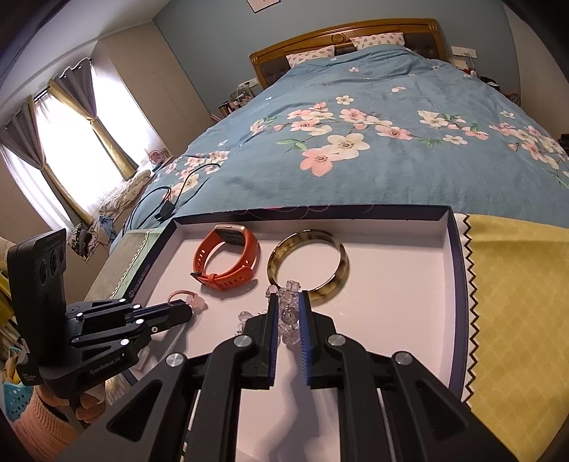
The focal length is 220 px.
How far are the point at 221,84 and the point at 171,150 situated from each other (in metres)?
0.98

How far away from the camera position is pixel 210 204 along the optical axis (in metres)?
0.44

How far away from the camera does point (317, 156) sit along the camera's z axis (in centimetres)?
38.0

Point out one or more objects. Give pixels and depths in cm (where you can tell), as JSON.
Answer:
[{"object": "black cable", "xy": [185, 180]}, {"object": "clear bead bracelet", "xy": [289, 316]}, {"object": "white tray", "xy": [408, 284], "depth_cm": 12.8}, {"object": "pink stone", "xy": [197, 302], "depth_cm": 18.2}, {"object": "brown mottled bangle", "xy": [343, 265]}, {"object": "orange smartwatch", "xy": [245, 256], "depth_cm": 17.8}]

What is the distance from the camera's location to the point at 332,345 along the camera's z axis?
2.96 inches

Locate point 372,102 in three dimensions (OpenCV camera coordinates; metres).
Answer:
(0.282, -0.469, 0.561)

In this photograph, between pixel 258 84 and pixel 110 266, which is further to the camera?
pixel 258 84

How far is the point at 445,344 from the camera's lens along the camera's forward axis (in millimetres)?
92

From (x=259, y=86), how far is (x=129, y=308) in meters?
2.46

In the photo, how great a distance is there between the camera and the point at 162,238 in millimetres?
246

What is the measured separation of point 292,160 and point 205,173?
0.46 m

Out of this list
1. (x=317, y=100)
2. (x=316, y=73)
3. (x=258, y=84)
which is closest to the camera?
(x=317, y=100)

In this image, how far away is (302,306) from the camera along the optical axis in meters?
0.10

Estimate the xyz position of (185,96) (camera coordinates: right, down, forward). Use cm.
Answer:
(-122.3, -183.3, 200.1)

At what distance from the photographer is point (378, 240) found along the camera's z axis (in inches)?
6.11

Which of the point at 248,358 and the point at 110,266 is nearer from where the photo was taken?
the point at 248,358

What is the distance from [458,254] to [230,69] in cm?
267.8

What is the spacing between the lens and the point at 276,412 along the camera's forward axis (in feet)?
0.35
